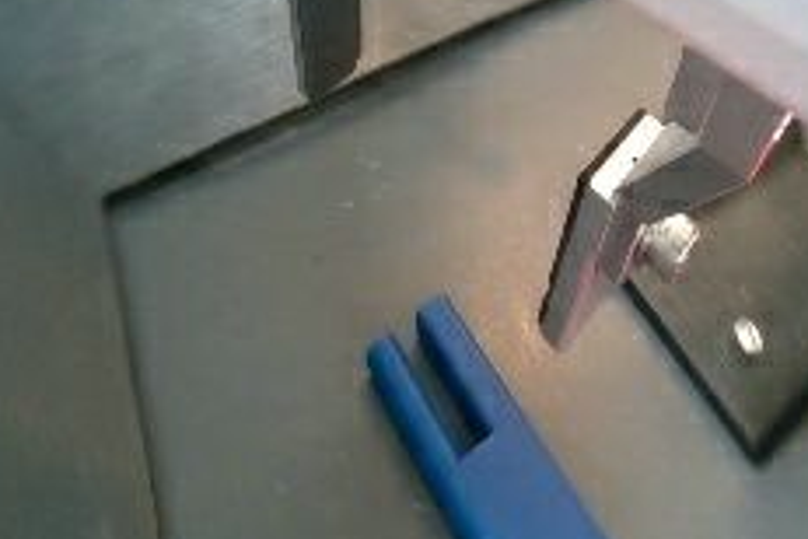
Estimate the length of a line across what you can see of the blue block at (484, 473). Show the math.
Actual size ≈ 3.9 cm
Edge pixels: (439, 498), (541, 444)
Size in the image = √((541 - 439)² + (498 - 444)²) = 115 px
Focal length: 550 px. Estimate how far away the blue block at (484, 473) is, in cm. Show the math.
Depth = focal length · actual size / size in the image = 550 · 3.9 / 115 = 18.7 cm
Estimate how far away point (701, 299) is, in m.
0.233
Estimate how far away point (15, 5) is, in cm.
25.3
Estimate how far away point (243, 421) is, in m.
0.221
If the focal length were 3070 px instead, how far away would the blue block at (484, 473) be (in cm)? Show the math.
Depth = focal length · actual size / size in the image = 3070 · 3.9 / 115 = 104.1 cm
